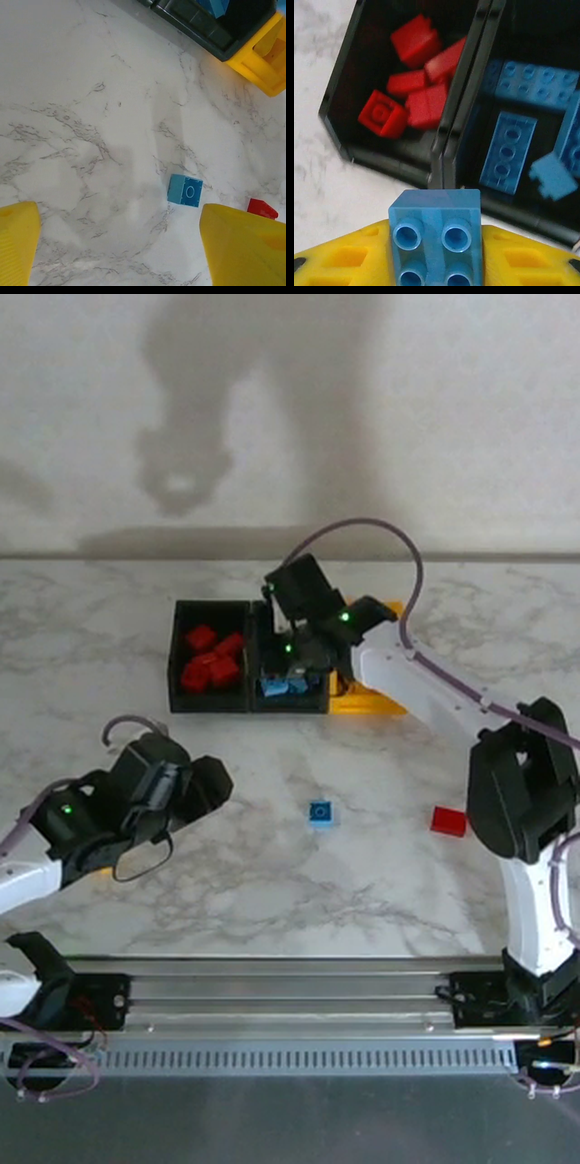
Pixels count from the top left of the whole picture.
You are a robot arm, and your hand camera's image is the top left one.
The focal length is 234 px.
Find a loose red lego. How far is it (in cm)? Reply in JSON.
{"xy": [262, 208], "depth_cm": 34.5}
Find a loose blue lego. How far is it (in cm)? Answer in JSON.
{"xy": [184, 191], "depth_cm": 25.5}
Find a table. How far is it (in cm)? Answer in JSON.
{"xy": [47, 89], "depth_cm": 19.7}
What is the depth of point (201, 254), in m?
0.301
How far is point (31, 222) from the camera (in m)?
0.088
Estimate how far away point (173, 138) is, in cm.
27.3
